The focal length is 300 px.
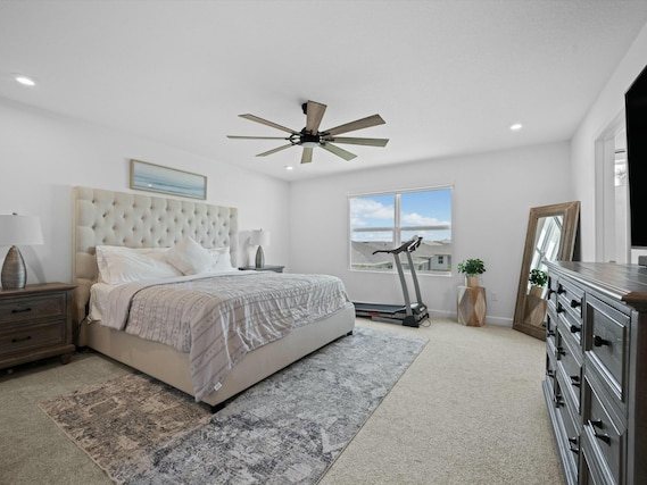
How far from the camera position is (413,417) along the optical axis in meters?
2.07

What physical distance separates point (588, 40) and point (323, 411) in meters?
3.11

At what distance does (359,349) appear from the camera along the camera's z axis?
132 inches

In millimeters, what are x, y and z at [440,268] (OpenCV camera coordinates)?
(1949, 435, 5062)

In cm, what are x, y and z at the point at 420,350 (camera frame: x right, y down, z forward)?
(106, 119, 334)

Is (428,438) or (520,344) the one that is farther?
(520,344)

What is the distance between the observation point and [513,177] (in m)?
4.37

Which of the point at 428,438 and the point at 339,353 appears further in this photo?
the point at 339,353

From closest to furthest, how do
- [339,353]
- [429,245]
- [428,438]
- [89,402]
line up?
[428,438] → [89,402] → [339,353] → [429,245]

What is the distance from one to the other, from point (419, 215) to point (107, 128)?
4.62 meters

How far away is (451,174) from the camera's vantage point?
4.80 m

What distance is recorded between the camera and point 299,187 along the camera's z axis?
6349 mm

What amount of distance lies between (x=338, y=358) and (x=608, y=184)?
10.0ft

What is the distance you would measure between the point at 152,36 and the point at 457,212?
4.36 meters

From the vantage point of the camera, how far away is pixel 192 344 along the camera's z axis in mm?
2082

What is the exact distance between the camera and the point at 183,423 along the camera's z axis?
1.97 metres

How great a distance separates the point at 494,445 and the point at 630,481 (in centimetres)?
123

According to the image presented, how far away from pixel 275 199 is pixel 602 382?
5.64 meters

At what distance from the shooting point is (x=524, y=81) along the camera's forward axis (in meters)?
2.56

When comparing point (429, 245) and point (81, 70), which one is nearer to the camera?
point (81, 70)

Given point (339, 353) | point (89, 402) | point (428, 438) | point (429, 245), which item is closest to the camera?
point (428, 438)

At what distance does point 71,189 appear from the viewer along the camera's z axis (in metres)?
3.28

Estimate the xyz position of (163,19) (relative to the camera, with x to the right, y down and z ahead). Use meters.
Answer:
(-0.99, -1.38, 1.86)
